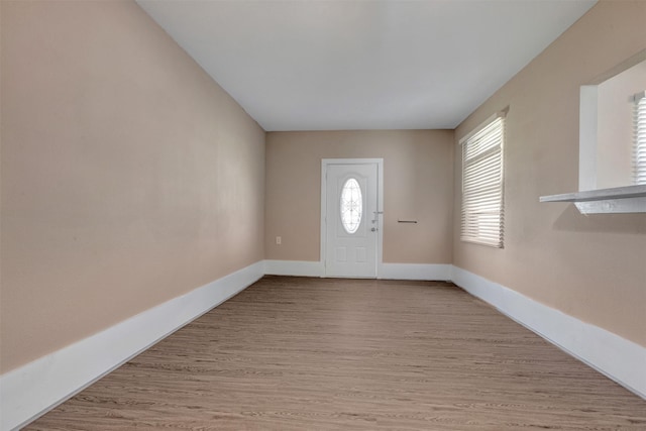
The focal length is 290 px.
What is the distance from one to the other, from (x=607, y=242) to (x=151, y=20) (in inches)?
143

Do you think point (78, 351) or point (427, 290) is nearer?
point (78, 351)

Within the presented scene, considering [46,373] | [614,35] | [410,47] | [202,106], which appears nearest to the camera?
[46,373]

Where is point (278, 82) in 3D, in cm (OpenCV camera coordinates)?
(-50, -148, 318)

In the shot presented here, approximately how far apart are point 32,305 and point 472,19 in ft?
10.8

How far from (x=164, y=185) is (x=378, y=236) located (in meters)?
3.53

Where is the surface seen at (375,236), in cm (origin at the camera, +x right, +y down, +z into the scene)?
(93, 37, 502)

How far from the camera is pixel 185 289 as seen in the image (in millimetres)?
2707

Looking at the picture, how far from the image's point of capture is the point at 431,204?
4.91 m

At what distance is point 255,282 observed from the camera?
4586mm

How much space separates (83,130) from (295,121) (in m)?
3.22

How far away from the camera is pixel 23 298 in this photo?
54.2 inches

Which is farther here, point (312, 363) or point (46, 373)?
point (312, 363)

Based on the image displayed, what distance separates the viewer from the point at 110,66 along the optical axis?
185 centimetres

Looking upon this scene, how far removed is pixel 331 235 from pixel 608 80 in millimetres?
3800

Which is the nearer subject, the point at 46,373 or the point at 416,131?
the point at 46,373

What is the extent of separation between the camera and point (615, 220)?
1.84m

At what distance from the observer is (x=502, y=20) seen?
7.13 feet

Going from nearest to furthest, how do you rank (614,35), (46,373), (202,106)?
(46,373), (614,35), (202,106)

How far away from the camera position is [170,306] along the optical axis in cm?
247

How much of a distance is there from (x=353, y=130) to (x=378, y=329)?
3449 mm

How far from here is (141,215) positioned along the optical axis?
84.1 inches

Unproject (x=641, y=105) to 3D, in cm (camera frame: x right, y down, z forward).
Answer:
(227, -78, 204)
